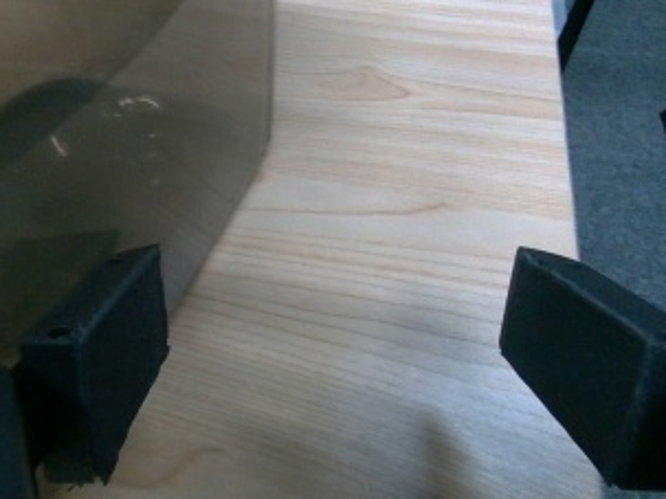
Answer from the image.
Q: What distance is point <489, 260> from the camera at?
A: 15.5 cm
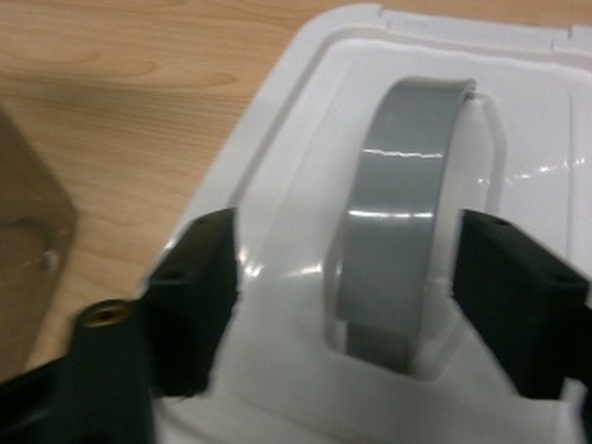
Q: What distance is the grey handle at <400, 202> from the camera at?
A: 11.9 cm
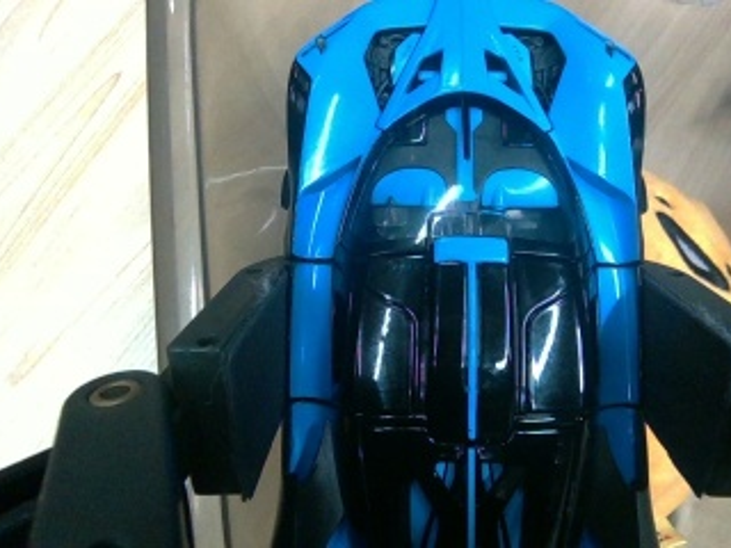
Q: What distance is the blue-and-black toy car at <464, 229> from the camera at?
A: 7.9 cm
